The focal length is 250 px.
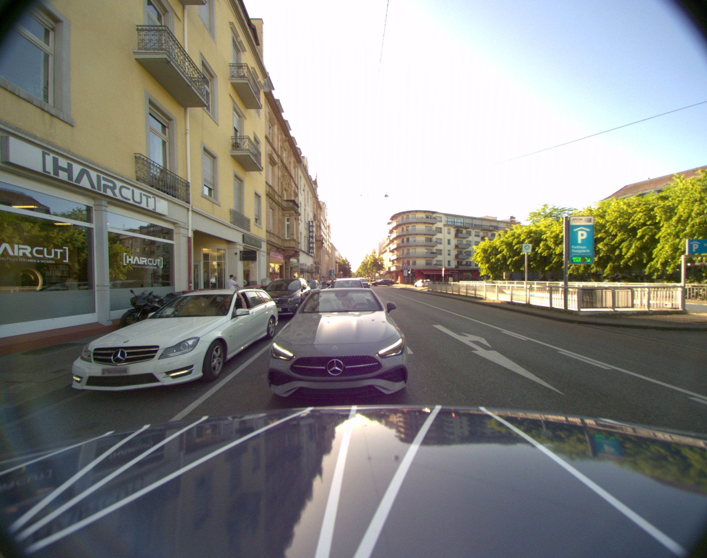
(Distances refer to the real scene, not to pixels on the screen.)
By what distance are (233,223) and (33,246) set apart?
23.5ft

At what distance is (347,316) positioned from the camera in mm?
5062

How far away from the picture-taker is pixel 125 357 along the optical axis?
3.26 metres

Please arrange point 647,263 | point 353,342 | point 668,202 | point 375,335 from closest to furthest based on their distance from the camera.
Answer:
point 353,342 → point 375,335 → point 668,202 → point 647,263

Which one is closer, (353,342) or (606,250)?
(353,342)

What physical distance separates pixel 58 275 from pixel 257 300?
9.89 meters

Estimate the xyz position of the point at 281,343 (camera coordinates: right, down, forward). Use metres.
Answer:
(-1.01, 0.84, 3.41)

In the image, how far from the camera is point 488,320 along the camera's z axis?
32.0ft

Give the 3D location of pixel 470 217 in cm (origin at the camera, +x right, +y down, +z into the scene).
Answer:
(3129, -1742, 6746)

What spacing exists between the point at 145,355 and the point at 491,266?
35.5 meters

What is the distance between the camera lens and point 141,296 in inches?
292

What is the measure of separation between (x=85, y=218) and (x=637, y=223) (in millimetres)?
28654

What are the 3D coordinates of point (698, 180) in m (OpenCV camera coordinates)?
(20.07, -5.90, 14.49)

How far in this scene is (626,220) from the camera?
18.1m

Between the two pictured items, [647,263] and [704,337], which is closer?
[704,337]

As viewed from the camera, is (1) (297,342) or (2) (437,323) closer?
(1) (297,342)

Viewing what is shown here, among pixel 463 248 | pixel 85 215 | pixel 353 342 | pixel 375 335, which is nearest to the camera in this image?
pixel 353 342

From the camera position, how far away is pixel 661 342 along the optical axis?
659 centimetres

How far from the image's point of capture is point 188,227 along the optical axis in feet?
32.9

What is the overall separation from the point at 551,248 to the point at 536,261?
2.33 metres

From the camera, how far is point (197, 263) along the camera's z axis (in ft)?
43.6

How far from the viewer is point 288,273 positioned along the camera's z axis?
83.9ft

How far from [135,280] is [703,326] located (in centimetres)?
2094
